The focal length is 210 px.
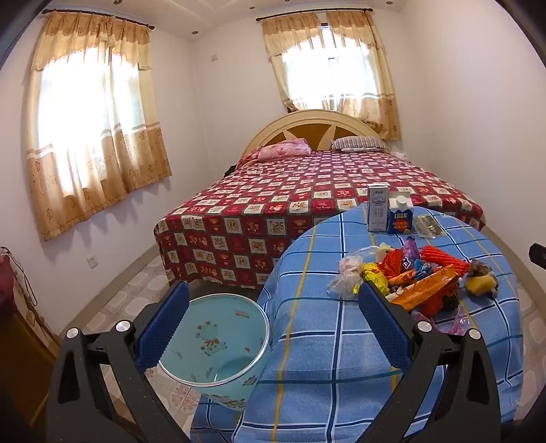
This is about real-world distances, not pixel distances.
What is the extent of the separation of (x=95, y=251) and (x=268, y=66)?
284.9cm

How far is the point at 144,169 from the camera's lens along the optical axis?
5.557ft

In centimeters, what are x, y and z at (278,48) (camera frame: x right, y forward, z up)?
(6.4, 202.5, 227.8)

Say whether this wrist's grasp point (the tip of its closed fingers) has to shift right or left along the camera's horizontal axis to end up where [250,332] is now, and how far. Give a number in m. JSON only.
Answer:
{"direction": "left", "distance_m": 0.049}

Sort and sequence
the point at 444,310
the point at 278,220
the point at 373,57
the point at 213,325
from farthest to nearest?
the point at 373,57 → the point at 278,220 → the point at 213,325 → the point at 444,310

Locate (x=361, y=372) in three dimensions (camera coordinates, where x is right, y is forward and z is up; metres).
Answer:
(0.114, 0.203, -0.191)

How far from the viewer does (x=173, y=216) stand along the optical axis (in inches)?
40.27

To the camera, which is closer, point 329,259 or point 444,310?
point 444,310

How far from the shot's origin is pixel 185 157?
7.868 ft

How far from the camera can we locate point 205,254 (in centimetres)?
104.5

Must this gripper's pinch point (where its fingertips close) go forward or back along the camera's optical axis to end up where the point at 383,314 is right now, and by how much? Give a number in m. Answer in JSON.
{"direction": "back", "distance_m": 0.052}

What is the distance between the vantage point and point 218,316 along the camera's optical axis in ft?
1.420

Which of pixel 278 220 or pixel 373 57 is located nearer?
pixel 278 220

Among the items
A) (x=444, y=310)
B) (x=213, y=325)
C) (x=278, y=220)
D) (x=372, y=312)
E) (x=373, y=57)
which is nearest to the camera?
(x=372, y=312)

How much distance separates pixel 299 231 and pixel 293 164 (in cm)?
117.1

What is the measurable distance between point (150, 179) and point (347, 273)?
202.7 cm

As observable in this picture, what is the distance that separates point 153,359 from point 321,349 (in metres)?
0.254

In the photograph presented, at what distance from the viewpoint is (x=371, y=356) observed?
0.219 m

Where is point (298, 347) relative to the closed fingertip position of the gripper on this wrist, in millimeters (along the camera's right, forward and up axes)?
(37, 141, -148)

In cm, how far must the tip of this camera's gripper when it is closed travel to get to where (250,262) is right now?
87.9

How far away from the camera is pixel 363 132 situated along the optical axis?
2.280m

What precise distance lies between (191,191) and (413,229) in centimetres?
253.0

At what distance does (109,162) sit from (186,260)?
1.093m

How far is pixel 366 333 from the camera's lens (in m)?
0.257

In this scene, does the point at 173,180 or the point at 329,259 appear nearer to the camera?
the point at 329,259

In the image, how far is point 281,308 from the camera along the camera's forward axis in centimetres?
35.6

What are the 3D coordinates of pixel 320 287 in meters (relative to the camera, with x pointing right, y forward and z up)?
(0.088, 0.375, -0.117)
